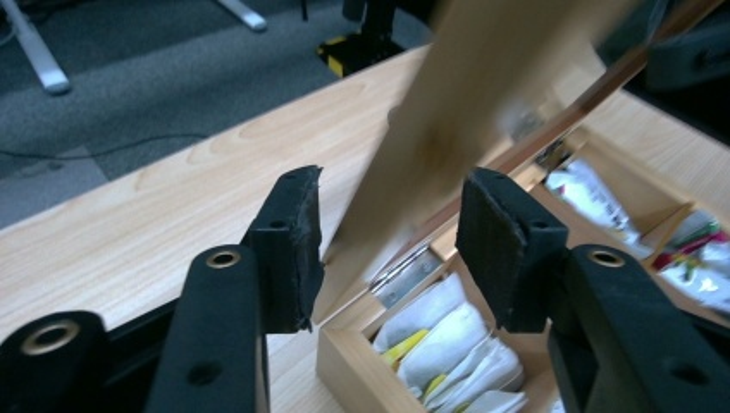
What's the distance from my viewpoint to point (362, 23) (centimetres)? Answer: 141.8
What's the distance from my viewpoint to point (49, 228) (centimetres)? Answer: 24.1
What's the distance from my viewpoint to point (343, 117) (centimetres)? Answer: 34.4
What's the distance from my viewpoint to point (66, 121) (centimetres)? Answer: 117.0
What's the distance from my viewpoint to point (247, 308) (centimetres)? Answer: 6.1
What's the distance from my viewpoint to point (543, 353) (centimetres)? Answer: 17.2
